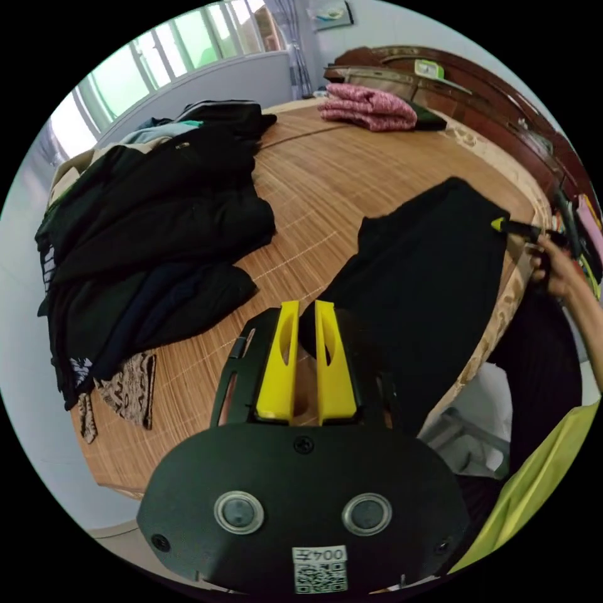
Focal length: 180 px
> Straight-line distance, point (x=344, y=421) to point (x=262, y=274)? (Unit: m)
Approx. 0.256m
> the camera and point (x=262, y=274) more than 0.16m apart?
Yes
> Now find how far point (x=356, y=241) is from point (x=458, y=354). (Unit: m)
Approx. 0.234m
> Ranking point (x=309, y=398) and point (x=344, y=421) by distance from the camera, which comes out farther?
Point (x=309, y=398)
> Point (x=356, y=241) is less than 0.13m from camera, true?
No
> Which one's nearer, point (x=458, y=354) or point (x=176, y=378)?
Point (x=458, y=354)
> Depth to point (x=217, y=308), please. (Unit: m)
Approx. 0.247m
